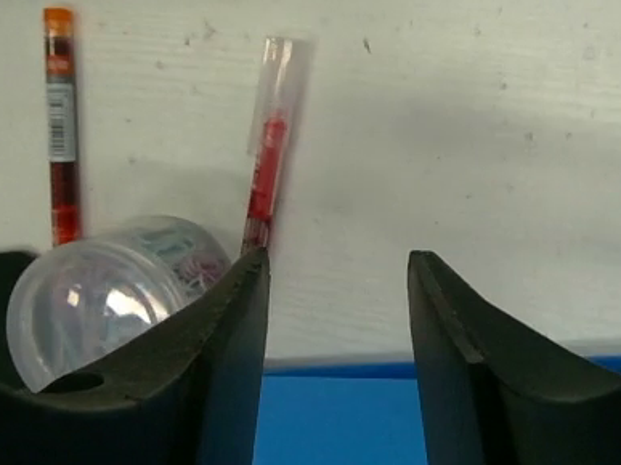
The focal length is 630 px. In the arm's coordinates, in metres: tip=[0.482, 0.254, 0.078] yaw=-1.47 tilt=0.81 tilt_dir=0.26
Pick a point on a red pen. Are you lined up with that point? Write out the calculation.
Red pen: at (60, 61)
Spot straight below the gripper: (376, 224)
Error right in the image ≈ -0.118 m
Error up in the image ≈ 0.062 m
Image right, in the arm's axes = (cos(yaw), sin(yaw)) = (cos(-1.47), sin(-1.47)) = (0.101, -0.995)
Image up, in the arm's axes = (-sin(yaw), cos(yaw)) = (0.995, 0.101)
Move = error right × image right + error up × image up = -0.118 × (0.101, -0.995) + 0.062 × (0.995, 0.101) = (0.050, 0.124) m
Goal = tip + move = (0.482, 0.254) + (0.050, 0.124) = (0.532, 0.378) m
Distance to move = √(0.050² + 0.124²) = 0.134 m
Lined up (within 0.02 m)? 0.134 ≥ 0.02, so no
